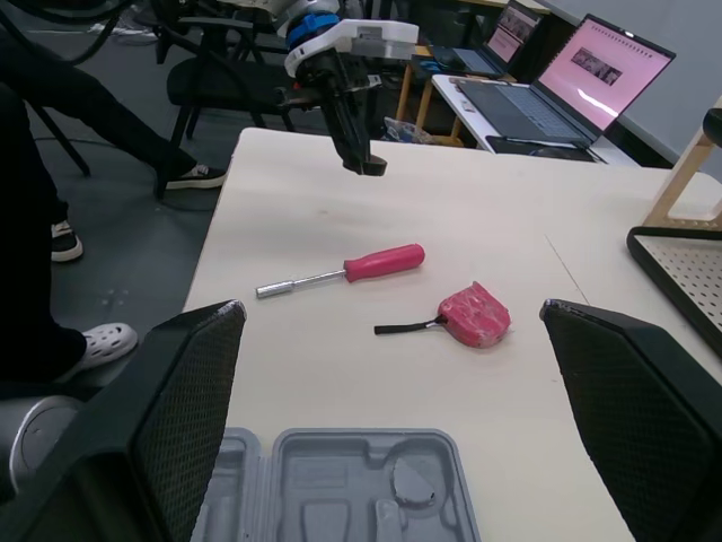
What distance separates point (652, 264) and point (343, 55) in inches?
16.24

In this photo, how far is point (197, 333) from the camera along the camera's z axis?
0.076 meters

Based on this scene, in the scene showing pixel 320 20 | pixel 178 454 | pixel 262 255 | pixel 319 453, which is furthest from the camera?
pixel 262 255

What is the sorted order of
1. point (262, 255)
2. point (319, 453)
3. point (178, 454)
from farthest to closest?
point (262, 255)
point (319, 453)
point (178, 454)

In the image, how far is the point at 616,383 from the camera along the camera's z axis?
0.075 m

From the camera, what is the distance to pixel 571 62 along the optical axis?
51.46 inches

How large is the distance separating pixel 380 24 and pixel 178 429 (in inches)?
13.65

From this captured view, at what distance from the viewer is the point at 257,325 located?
14.58 inches

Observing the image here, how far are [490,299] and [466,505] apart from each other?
0.195 meters

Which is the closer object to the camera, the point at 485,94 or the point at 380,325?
the point at 380,325

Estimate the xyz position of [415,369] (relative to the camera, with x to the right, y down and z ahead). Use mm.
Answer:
(43, 78, 361)

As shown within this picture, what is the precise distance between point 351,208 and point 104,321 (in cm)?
103.0

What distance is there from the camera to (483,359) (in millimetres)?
378

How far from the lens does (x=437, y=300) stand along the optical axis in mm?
426

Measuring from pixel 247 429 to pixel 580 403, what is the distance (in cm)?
25.7

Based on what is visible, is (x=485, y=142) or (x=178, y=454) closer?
(x=178, y=454)

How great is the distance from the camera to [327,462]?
0.930 ft

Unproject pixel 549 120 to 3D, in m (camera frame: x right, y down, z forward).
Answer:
(0.526, -0.432, 1.230)

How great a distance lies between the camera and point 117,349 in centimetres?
113.0

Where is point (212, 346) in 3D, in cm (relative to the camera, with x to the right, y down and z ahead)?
(-2.8, 1.4, 8.3)

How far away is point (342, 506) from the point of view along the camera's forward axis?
0.264m
